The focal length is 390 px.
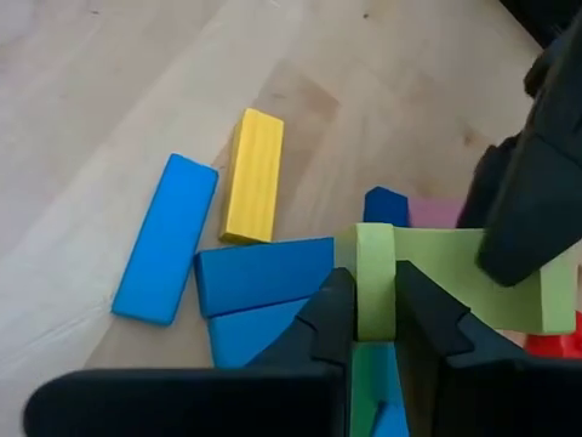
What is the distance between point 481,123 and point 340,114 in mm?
159

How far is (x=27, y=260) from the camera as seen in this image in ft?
0.538

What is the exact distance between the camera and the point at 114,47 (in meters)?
0.206

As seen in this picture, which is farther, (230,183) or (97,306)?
(230,183)

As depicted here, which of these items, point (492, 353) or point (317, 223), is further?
point (317, 223)

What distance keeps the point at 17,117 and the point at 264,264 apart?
0.125 m

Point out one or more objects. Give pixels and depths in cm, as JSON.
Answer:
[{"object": "light green block", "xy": [374, 260], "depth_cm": 9.3}]

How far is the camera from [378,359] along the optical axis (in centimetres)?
19.8

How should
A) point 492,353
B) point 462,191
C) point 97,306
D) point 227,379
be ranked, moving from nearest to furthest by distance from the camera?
1. point 227,379
2. point 492,353
3. point 97,306
4. point 462,191

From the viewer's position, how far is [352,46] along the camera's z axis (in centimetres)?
28.9

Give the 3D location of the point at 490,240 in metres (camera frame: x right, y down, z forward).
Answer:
(0.055, 0.006, 0.103)

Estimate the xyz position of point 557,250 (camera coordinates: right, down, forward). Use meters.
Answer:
(0.069, 0.008, 0.097)

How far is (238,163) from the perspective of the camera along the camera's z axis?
8.04 inches

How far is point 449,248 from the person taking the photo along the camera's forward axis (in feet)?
0.388

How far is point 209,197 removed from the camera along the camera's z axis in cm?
19.1

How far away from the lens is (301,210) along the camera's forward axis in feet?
0.752

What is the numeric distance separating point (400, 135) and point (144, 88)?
17.5 cm

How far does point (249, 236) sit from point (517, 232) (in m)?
0.124
